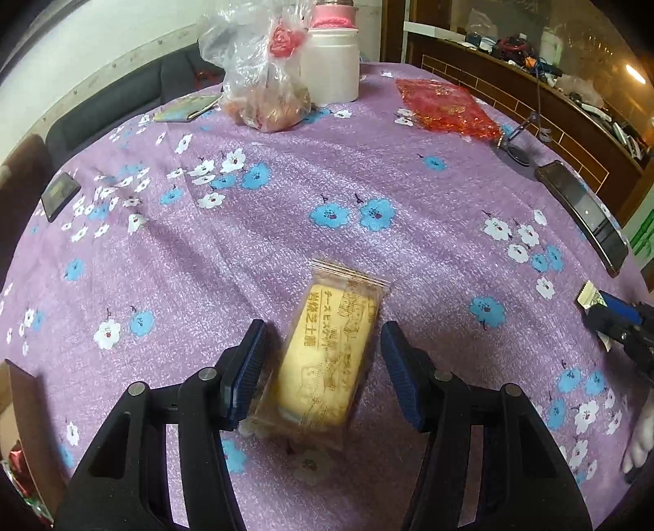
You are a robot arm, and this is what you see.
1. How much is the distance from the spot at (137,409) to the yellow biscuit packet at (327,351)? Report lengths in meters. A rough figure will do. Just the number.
0.08
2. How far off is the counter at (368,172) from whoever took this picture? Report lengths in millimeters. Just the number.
188
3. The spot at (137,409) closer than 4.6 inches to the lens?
yes
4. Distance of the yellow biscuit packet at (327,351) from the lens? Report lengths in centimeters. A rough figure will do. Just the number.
11
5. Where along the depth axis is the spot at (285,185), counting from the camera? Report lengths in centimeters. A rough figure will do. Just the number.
18
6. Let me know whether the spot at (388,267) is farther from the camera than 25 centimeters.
no
